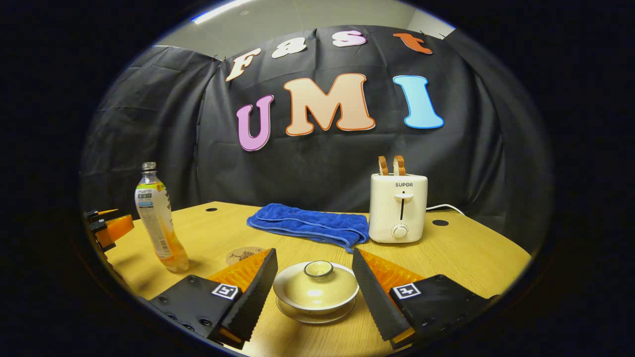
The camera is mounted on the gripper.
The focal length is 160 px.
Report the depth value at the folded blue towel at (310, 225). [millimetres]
404 millimetres
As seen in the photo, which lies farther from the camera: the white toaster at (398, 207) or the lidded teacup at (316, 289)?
the white toaster
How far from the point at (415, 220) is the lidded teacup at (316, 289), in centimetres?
28.3 centimetres
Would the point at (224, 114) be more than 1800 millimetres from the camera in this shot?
no
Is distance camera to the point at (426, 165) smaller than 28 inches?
yes
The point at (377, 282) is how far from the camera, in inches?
3.1 inches
